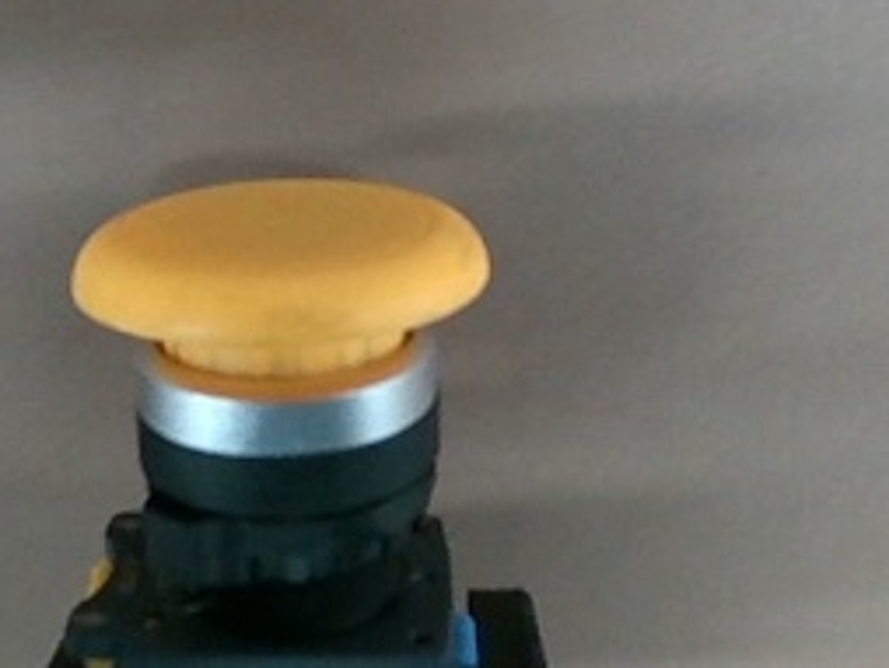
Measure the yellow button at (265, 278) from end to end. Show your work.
True size ≈ 3.7 cm
Opposite edges: (75, 278), (484, 278)
Size in the image = 484 − 75 = 409 px
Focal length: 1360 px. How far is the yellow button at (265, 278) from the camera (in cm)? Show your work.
Distance = focal length × true size / size in the image = 1360 × 3.7 / 409 = 12.3 cm
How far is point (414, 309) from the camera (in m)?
0.12
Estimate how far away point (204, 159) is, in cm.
16.9
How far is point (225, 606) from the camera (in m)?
0.13
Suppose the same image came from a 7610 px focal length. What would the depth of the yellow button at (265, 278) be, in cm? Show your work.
Distance = focal length × true size / size in the image = 7610 × 3.7 / 409 = 68.8 cm
